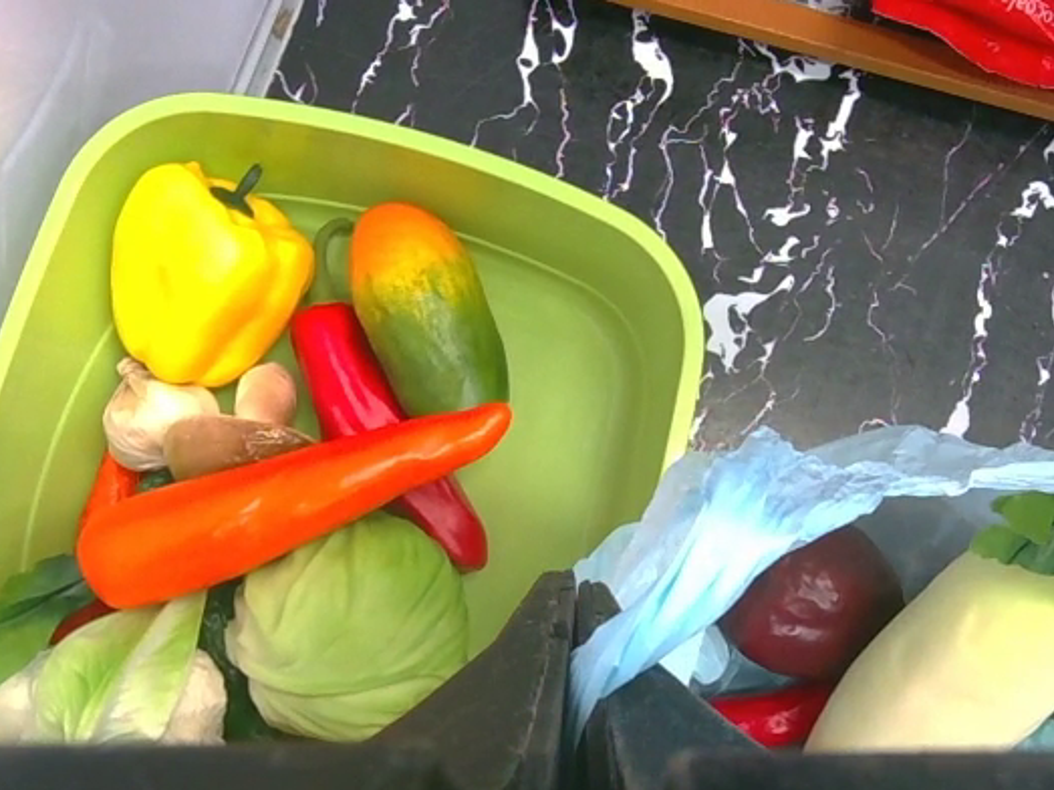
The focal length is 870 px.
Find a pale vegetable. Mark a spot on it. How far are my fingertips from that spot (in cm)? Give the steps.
Where the fingertips would meet: at (572, 596), depth: about 14.9 cm
Pale vegetable: at (148, 404), depth: about 38.0 cm
Ahead = object depth - fingertip depth = 38.0 - 14.9 = 23.1 cm
Right of the fingertips: about -19.0 cm
Down from the fingertips: about -5.6 cm
Straight-line distance = sqrt(ahead^2 + right^2 + down^2) = sqrt(23.1^2 + (-19.0)^2 + (-5.6)^2) = 30.4 cm
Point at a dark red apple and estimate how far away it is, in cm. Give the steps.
Position in the image: (819, 603)
Edge pixels: (762, 666), (873, 544)
Size in pixels = sqrt((873 - 762)^2 + (666 - 544)^2) = 165 px
Real size: about 6.8 cm
Distance = focal length * real size / size in pixels = 870 * 6.8 / 165 = 35.9 cm
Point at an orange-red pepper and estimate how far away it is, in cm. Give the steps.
Position in the image: (214, 524)
Edge pixels: (81, 569), (499, 440)
Size in pixels = sqrt((499 - 81)^2 + (569 - 440)^2) = 437 px
Real size: about 16.5 cm
Distance = focal length * real size / size in pixels = 870 * 16.5 / 437 = 32.8 cm
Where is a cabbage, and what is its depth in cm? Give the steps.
Position in the image: (343, 639)
Edge pixels: (250, 685), (460, 579)
Size in pixels = sqrt((460 - 250)^2 + (685 - 579)^2) = 235 px
Real size: about 9.3 cm
Distance = focal length * real size / size in pixels = 870 * 9.3 / 235 = 34.4 cm
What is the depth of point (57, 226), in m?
0.349
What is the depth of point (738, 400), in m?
0.436
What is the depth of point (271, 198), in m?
0.414
